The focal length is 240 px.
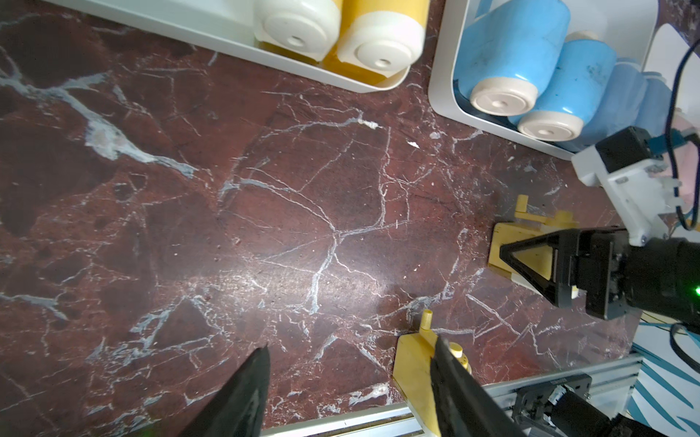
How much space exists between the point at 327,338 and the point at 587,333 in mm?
509

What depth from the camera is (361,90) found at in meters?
0.20

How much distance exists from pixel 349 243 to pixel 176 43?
20.1 cm

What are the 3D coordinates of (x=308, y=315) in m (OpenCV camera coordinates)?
(-0.041, 0.092, 0.247)

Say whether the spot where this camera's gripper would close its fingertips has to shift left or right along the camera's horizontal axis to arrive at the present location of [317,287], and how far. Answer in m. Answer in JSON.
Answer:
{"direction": "left", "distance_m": 0.032}

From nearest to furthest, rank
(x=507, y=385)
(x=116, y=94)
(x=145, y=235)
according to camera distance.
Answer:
(x=116, y=94)
(x=145, y=235)
(x=507, y=385)

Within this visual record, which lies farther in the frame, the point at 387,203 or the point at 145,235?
the point at 387,203

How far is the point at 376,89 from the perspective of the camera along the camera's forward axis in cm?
18.5

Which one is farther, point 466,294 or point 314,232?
point 466,294

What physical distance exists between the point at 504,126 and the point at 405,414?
0.35 meters

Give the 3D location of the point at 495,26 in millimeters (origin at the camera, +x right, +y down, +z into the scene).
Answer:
(113, -139, 190)

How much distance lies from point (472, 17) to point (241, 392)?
1.058ft

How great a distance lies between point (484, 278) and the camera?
0.33 metres

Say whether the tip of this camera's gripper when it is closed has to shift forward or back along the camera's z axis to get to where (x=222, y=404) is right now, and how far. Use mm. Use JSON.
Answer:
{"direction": "back", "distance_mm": 30}

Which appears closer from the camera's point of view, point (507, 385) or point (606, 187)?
point (606, 187)

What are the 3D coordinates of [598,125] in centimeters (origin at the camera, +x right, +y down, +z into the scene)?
(23.6, -8.2, 23.2)

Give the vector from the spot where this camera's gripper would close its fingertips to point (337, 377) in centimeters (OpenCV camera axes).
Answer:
(-1.4, 11.7, 17.8)

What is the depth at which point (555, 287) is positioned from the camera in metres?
0.23

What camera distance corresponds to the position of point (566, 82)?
20.2 centimetres

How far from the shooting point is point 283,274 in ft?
0.76

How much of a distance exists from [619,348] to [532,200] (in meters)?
0.46

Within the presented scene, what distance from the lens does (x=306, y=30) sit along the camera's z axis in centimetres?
13.0

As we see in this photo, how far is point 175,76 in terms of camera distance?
175 millimetres

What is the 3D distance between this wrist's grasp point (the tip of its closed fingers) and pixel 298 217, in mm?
147

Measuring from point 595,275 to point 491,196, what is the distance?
0.13m

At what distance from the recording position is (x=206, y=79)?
182 mm

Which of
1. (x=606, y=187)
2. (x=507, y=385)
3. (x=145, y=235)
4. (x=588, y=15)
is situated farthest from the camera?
(x=507, y=385)
